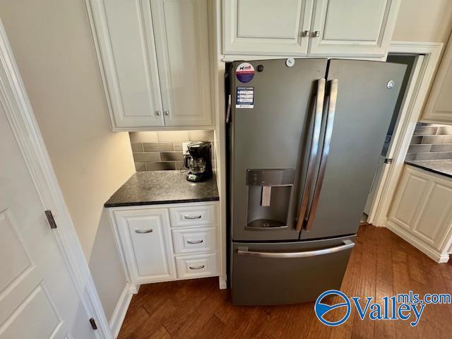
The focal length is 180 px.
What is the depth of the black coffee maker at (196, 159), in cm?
163.4
